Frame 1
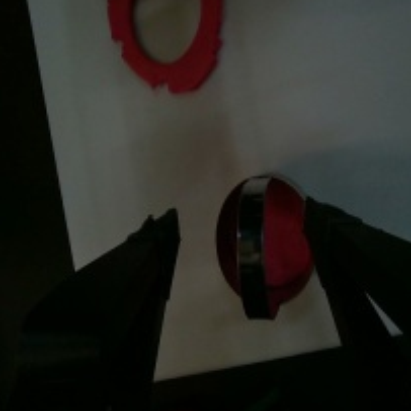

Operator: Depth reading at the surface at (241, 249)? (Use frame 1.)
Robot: Estimated at 0.140 m.
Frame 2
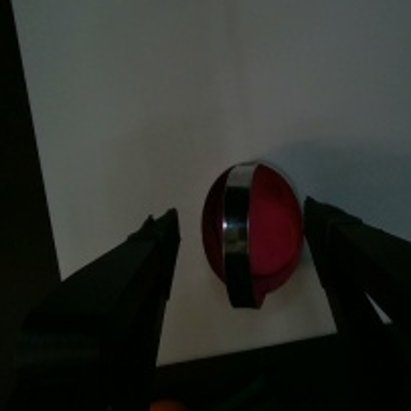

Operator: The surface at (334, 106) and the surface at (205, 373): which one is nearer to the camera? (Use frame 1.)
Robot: That's the surface at (334, 106).
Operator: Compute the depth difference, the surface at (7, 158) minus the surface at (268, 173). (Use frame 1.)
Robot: I'd say 0.069 m.
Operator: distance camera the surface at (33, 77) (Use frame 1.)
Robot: Roughly 0.257 m from the viewpoint.
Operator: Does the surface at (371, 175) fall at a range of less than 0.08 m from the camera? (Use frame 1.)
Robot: no
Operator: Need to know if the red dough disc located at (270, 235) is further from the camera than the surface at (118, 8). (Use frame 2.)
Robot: no
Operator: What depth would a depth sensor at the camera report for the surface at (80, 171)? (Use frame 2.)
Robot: Approximately 0.238 m.
